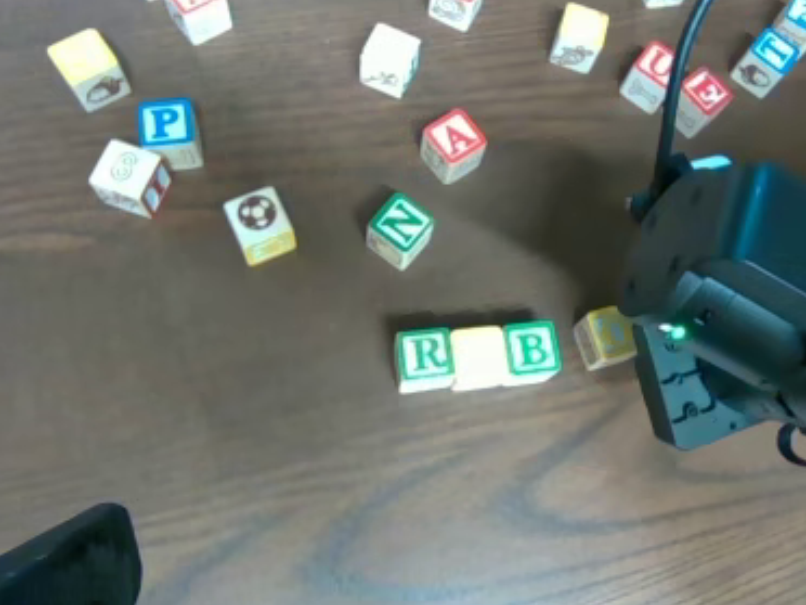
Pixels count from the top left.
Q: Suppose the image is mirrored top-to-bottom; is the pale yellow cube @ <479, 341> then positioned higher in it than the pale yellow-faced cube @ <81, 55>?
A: yes
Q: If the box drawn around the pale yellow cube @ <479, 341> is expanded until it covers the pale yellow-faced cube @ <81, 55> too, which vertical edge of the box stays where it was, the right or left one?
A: right
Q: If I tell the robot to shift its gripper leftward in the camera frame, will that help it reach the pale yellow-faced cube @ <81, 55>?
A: yes
